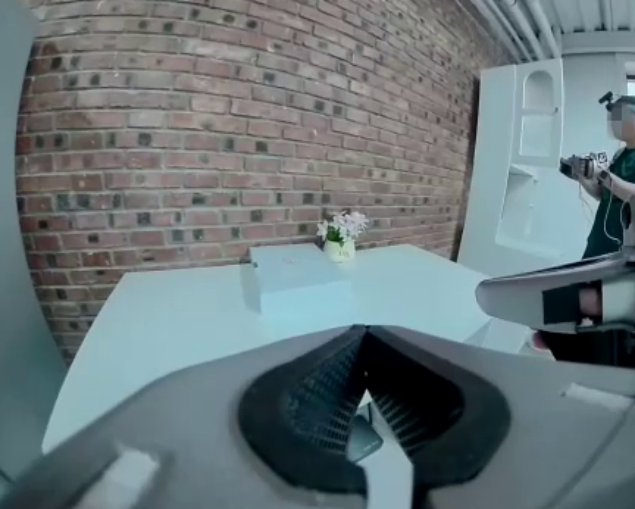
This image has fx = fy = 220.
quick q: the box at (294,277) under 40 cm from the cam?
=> No
